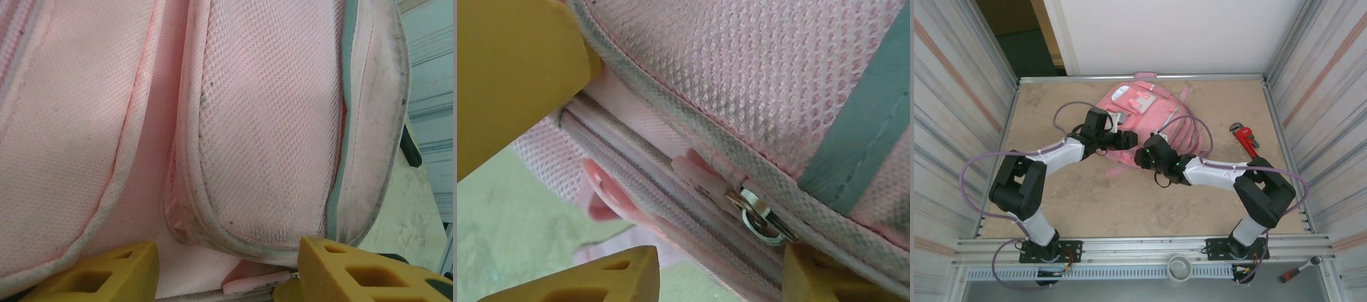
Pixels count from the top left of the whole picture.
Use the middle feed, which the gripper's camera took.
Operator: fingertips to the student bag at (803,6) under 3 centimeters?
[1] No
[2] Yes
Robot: [1] No
